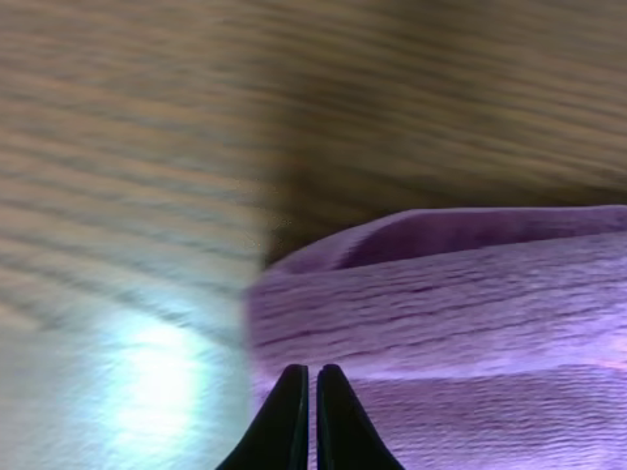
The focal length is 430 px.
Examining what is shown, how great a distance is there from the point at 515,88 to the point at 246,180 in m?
0.114

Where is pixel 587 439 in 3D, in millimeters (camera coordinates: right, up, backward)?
(109, -81, -167)

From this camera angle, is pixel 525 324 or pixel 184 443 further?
pixel 184 443

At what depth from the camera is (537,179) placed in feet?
0.576

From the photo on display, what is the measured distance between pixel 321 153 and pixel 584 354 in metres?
0.125

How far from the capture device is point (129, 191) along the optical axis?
0.160 metres

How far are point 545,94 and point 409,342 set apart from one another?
4.56 inches

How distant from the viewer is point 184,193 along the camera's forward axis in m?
0.162

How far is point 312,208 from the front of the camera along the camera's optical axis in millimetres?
168

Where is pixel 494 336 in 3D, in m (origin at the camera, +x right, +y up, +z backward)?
(0.061, -0.034, -0.144)

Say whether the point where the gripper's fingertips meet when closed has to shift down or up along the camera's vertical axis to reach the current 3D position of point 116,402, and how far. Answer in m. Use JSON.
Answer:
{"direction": "down", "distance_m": 0.034}

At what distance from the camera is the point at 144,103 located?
15.6 centimetres

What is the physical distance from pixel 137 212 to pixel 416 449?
14.0 cm

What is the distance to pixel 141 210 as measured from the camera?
16.1 cm

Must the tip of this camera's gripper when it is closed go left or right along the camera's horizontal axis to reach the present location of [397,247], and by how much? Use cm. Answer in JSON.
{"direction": "right", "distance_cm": 3.2}

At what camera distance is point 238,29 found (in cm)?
15.6

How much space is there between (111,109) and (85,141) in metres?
0.016

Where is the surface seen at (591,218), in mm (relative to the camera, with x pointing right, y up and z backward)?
(104, 6, -159)

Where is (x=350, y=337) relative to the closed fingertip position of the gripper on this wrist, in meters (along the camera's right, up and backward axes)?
(0.014, 0.001, -0.041)

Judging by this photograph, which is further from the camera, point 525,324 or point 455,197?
point 455,197

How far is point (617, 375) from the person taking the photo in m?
0.167

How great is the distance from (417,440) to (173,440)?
0.099 m

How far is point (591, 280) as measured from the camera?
146 mm

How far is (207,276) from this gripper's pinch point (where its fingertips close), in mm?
84

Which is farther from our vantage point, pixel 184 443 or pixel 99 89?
pixel 184 443
